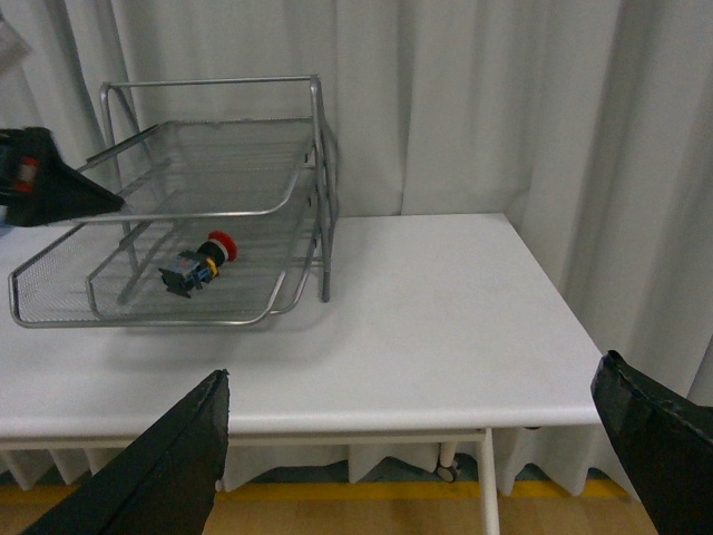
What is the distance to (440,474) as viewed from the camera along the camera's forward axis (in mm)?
1176

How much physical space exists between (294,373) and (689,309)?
2.502 ft

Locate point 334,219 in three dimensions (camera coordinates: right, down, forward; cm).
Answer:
(-3.9, -9.4, 77.2)

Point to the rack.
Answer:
(144, 322)

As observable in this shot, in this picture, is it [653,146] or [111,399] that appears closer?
[111,399]

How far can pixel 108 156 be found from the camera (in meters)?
0.578

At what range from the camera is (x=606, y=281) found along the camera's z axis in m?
0.820

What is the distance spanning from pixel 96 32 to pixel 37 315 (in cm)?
41.9

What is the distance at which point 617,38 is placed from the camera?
0.632 m

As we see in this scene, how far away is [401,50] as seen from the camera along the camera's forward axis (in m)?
0.654

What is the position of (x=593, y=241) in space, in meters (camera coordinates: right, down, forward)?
(0.427, -0.057, 0.798)

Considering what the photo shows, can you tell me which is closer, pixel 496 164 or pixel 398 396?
pixel 398 396

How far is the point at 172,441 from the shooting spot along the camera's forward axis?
0.243 feet

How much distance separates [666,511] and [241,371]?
0.453 metres

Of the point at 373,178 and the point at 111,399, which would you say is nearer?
the point at 111,399

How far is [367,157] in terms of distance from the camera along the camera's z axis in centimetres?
74.4

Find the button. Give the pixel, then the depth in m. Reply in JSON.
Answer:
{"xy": [201, 261], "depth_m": 0.445}

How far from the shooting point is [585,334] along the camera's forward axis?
1.708ft

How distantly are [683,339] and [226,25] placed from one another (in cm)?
97.1
